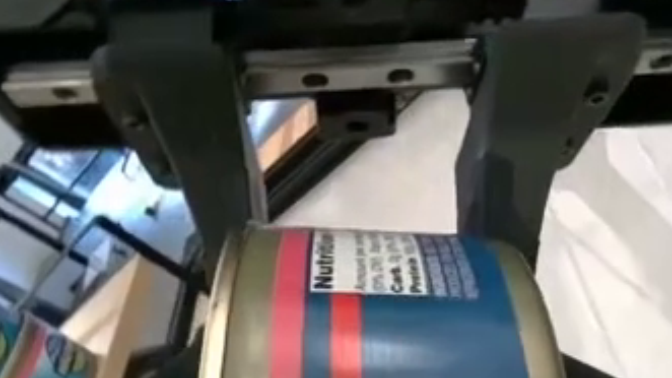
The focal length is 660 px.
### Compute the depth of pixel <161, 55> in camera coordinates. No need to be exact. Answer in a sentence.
Its depth is about 14cm.

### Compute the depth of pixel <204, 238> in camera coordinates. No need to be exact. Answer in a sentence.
Its depth is about 14cm.

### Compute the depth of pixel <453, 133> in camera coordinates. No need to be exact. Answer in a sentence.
Its depth is about 50cm.

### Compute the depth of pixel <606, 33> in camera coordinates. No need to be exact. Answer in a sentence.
Its depth is about 13cm.

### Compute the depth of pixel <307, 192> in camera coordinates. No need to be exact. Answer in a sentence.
Its depth is about 64cm.

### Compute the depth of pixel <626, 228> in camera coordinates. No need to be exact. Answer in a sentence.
Its depth is about 33cm.

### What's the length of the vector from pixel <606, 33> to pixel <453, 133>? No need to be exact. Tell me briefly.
Best guess: 37cm.

